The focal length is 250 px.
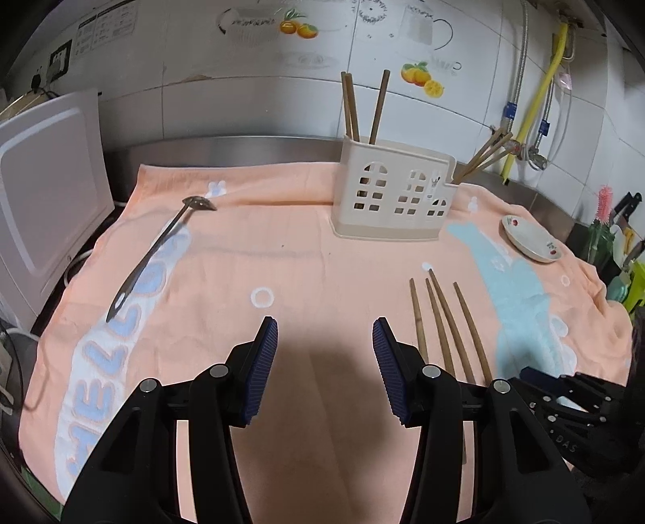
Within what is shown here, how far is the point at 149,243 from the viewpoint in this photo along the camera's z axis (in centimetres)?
26.9

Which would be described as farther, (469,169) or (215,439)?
(469,169)

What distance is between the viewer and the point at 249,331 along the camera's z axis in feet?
0.72

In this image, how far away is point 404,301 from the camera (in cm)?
28.0

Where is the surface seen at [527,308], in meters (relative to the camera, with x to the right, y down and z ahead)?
(0.321, 0.077, 0.290)

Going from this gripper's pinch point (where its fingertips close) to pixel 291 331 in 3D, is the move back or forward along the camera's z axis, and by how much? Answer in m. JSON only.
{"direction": "forward", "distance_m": 0.098}

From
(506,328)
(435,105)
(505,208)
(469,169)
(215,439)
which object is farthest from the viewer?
(505,208)

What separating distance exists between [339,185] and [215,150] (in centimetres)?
22.6

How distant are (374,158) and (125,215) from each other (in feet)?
1.40

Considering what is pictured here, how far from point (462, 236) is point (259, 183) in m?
0.40

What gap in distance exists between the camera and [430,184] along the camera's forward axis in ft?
1.07

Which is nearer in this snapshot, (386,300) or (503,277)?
(386,300)

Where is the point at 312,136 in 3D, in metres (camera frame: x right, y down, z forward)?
(-0.022, -0.221, 0.402)

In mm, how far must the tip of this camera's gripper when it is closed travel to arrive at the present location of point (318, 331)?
108

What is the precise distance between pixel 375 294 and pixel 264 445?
7.90 inches

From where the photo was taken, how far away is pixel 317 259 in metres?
0.32

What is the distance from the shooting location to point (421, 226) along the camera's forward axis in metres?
0.38

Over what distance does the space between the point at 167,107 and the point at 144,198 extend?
176 millimetres

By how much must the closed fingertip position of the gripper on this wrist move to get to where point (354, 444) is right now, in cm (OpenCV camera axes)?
(2.3, 10.6, 2.0)

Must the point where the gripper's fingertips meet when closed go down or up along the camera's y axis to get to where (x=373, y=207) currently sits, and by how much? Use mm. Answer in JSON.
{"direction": "up", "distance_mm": 109}

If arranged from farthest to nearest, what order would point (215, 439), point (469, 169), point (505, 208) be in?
point (505, 208) > point (469, 169) > point (215, 439)

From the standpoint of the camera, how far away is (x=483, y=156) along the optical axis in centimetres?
30.2

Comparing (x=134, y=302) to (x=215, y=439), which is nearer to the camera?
(x=215, y=439)

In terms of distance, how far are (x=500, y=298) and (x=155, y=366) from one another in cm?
44.0

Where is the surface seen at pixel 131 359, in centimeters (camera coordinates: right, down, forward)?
(-18.1, 9.3, 16.6)

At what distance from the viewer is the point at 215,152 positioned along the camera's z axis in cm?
37.1

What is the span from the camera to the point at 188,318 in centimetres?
21.6
